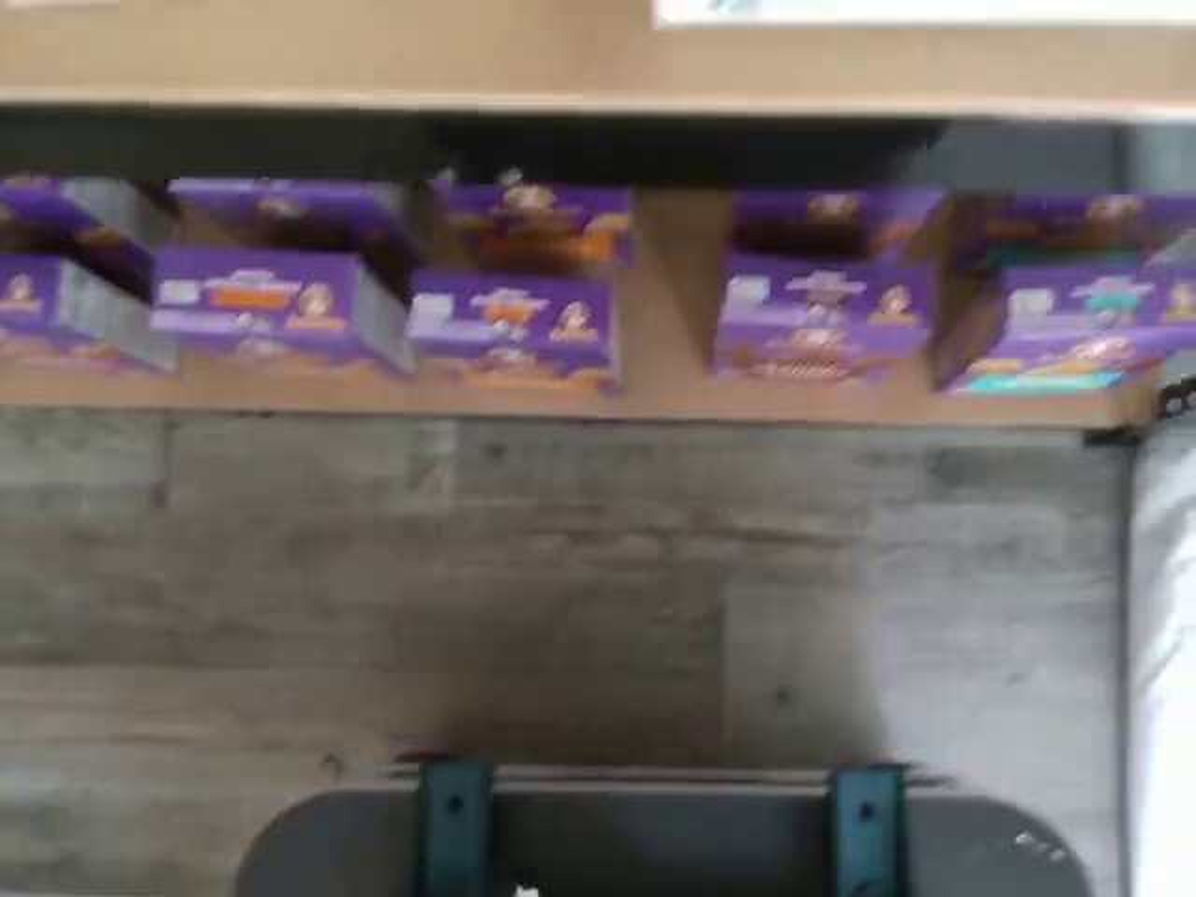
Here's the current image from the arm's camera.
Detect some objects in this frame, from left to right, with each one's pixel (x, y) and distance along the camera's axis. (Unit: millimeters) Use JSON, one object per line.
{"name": "purple box", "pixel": [55, 313], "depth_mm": 775}
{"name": "purple box", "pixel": [107, 227], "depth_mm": 857}
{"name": "purple box", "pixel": [283, 311], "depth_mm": 761}
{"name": "purple box", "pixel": [488, 329], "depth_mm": 755}
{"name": "purple box", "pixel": [555, 228], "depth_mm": 861}
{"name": "purple box", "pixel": [782, 318], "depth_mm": 745}
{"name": "purple box", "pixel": [993, 232], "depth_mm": 837}
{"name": "purple box", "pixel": [1043, 329], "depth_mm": 740}

